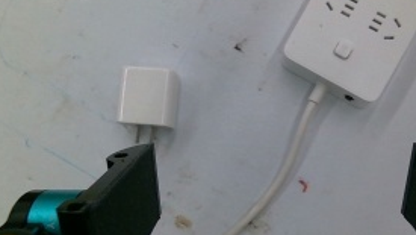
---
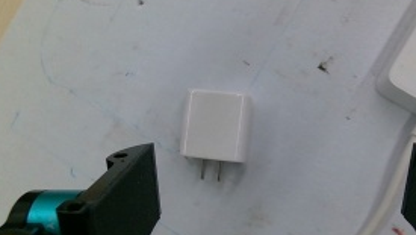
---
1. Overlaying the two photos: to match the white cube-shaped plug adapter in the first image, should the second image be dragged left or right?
left
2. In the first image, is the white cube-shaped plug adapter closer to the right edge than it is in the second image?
no
